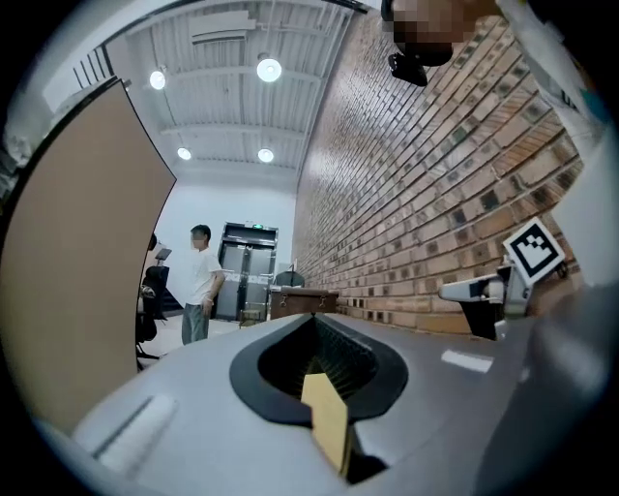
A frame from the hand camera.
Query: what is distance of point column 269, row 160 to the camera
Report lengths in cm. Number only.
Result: 434
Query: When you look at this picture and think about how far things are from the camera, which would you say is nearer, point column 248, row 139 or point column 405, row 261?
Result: point column 405, row 261
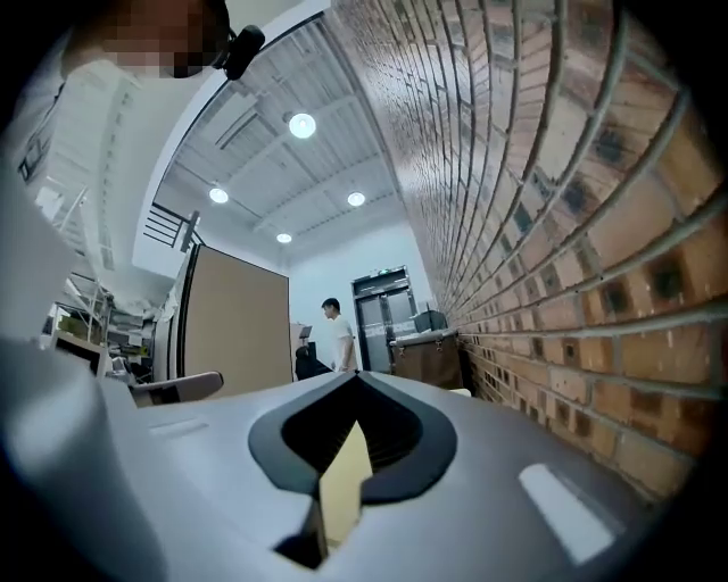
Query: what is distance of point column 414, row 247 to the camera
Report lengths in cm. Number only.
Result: 502
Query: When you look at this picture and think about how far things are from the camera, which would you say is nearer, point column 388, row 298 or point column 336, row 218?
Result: point column 388, row 298
